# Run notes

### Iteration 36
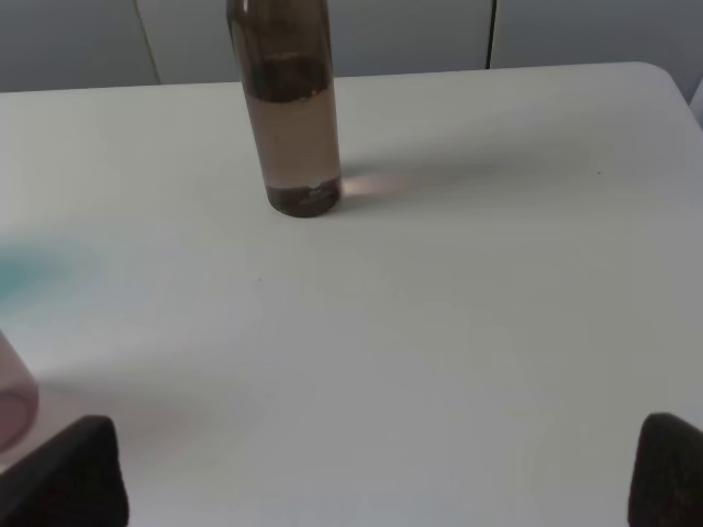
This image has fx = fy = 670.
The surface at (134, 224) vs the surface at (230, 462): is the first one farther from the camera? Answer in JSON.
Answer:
{"answer": true}
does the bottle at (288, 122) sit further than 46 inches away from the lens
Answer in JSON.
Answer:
{"answer": false}

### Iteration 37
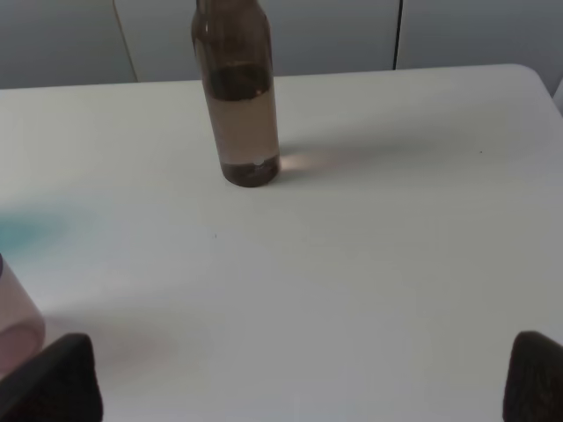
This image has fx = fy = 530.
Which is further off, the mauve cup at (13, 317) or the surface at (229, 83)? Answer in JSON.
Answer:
{"answer": "surface at (229, 83)"}
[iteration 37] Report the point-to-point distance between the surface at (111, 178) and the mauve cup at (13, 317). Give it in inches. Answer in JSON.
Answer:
{"answer_in": 8.5}
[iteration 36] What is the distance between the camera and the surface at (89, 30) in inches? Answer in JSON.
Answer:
{"answer_in": 31.1}
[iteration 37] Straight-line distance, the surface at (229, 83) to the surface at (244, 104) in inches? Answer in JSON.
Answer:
{"answer_in": 1.0}
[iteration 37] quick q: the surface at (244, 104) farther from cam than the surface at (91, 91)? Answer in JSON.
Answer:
{"answer": false}
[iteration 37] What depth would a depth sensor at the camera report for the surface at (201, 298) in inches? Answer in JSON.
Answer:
{"answer_in": 18.1}
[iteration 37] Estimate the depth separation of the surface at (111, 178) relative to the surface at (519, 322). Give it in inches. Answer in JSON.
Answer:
{"answer_in": 5.7}
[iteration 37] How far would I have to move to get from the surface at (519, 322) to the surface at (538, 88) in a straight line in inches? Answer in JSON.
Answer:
{"answer_in": 14.1}
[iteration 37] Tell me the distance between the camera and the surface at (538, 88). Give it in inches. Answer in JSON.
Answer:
{"answer_in": 26.3}
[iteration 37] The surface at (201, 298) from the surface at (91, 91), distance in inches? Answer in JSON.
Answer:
{"answer_in": 15.1}
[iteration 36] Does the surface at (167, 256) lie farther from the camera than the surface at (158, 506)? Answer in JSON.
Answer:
{"answer": true}
